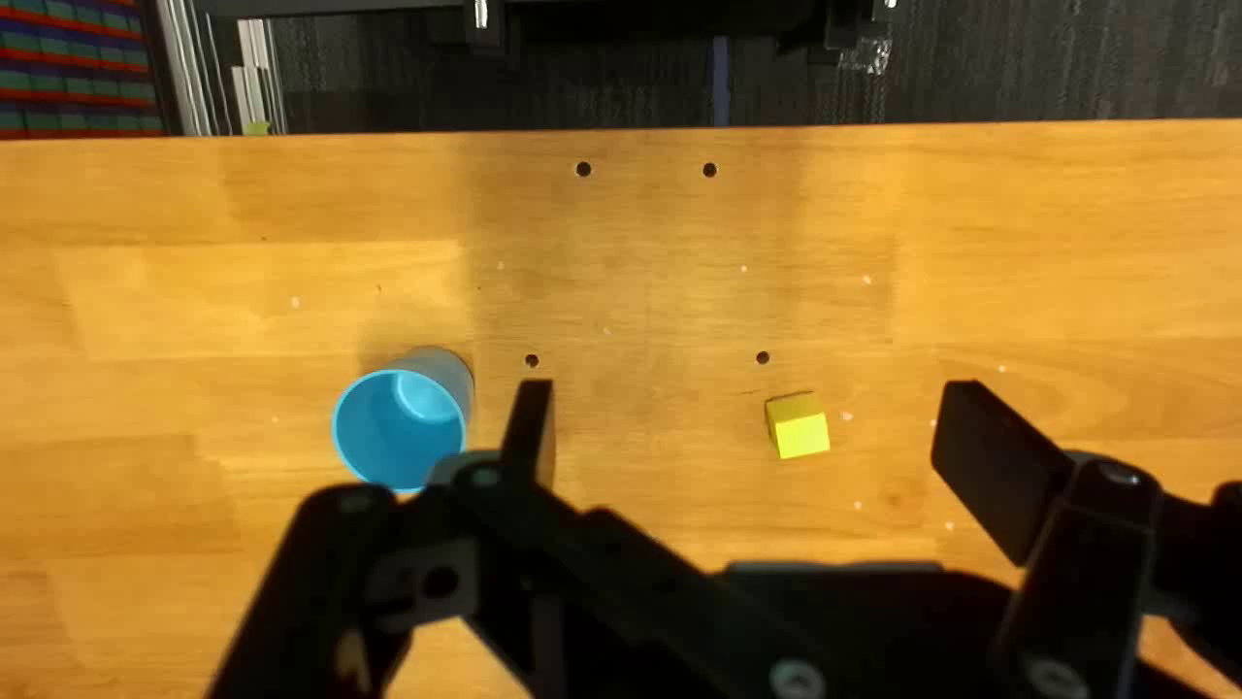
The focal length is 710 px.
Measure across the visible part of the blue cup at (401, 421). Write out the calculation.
Physical size ≈ 9.7 cm
Endpoints: (350, 469), (464, 364)
Apparent size = √((464 - 350)² + (469 - 364)²) = 155 px
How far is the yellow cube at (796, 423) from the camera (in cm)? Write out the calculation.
Physical size ≈ 4.1 cm
Endpoints: (792, 395), (802, 454)
Apparent size = √((802 - 792)² + (454 - 395)²) = 60 px
Depth = focal length · physical size / apparent size = 710 · 4.1 / 60 = 48.5 cm
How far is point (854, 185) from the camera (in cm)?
46.5
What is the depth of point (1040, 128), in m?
0.456
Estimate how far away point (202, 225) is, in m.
0.471
